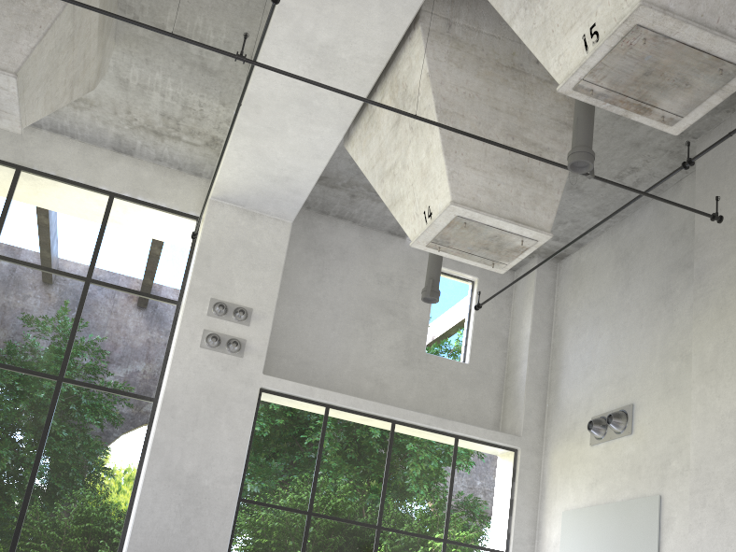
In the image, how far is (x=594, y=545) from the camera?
1164 cm

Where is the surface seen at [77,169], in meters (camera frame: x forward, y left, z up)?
(13.73, 4.81, 1.74)

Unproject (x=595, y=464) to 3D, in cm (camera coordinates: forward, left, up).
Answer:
(1230, -346, -286)

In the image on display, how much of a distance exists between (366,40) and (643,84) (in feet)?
12.4

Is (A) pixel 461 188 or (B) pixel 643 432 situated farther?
(B) pixel 643 432

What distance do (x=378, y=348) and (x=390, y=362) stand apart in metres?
0.33

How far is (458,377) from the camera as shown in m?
14.7

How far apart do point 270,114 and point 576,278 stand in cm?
639

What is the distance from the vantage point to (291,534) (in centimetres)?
2632

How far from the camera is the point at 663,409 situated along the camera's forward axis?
11.2m

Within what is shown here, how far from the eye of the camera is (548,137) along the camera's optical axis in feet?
30.7

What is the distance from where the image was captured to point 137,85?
12.3 m

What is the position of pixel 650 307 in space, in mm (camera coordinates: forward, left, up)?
(12190, -4165, -479)

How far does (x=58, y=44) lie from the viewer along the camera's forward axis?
8.46 metres

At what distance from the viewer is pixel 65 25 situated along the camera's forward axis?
8415 millimetres

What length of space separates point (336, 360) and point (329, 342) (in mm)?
351

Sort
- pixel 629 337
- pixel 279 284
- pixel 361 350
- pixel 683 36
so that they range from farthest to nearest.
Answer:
pixel 361 350, pixel 279 284, pixel 629 337, pixel 683 36

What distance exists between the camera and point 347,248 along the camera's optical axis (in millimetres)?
14902

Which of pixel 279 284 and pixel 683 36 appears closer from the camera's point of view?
pixel 683 36

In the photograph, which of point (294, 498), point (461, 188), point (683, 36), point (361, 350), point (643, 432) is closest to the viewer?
point (683, 36)

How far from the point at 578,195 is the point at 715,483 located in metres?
5.47

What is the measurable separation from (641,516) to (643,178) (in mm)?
5002

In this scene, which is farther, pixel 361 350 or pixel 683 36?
pixel 361 350
